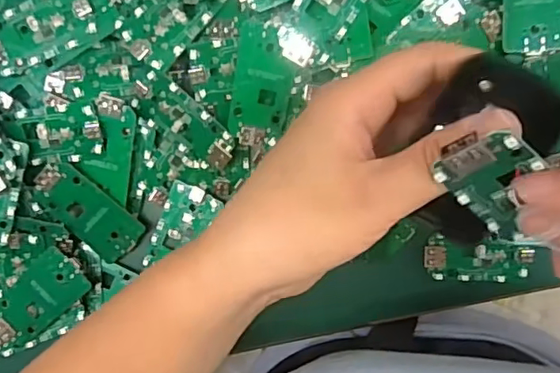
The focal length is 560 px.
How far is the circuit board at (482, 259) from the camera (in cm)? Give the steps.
Endpoints: (423, 255), (534, 261)
True size ≈ 6.6 cm
Size in the image = √((534 - 423)² + (261 - 255)²) = 111 px
Distance = focal length · true size / size in the image = 560 · 6.6 / 111 = 33.3 cm
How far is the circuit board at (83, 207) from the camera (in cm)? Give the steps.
Endpoints: (39, 171), (132, 250)
True size ≈ 6.8 cm
Size in the image = √((132 - 39)² + (250 - 171)²) = 122 px
Distance = focal length · true size / size in the image = 560 · 6.8 / 122 = 31.2 cm
